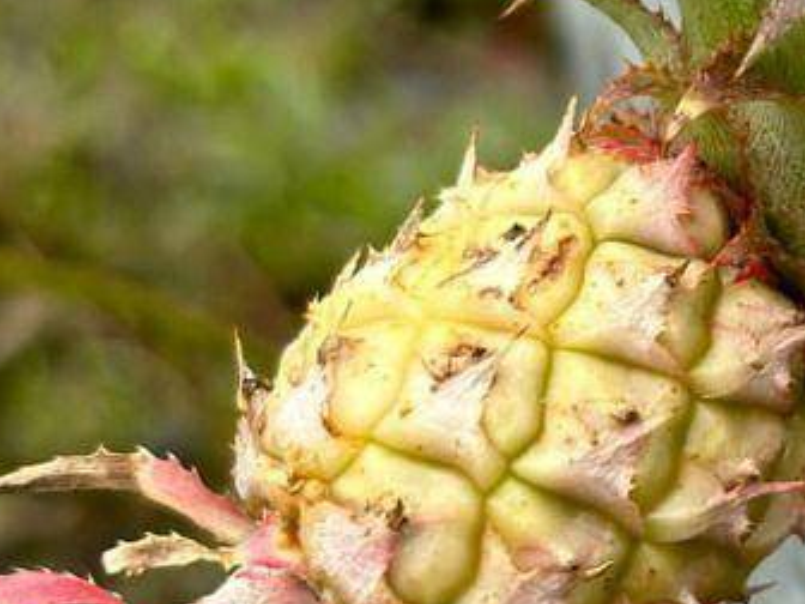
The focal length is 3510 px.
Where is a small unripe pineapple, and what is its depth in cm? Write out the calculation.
Pixel: (545, 425)
Edges: (327, 590), (760, 260)
Apparent size = √((760 - 327)² + (590 - 260)²) = 544 px
Real size ≈ 6.0 cm
Depth = focal length · real size / apparent size = 3510 · 6.0 / 544 = 38.7 cm
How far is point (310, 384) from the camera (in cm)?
38.8
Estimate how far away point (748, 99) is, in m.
0.401
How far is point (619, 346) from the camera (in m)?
0.382
